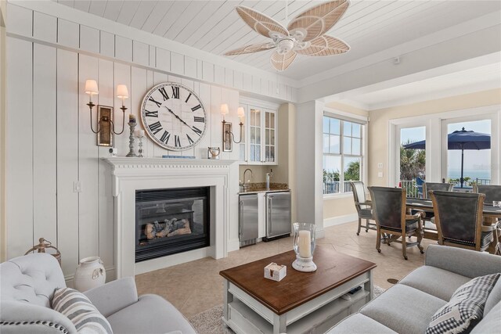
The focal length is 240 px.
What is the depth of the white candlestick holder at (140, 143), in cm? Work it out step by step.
Edge pixels: (140, 129), (139, 157)
True size: about 33.9 cm
Apparent size = sqrt((140 - 139)^2 + (157 - 129)^2) = 28 px
Depth = focal length * true size / apparent size = 240 * 33.9 / 28 = 290.6 cm
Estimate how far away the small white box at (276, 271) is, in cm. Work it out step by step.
Edge pixels: (263, 271), (286, 271)
True size: about 17.4 cm
Apparent size = 286 - 263 = 23 px
Depth = focal length * true size / apparent size = 240 * 17.4 / 23 = 181.6 cm
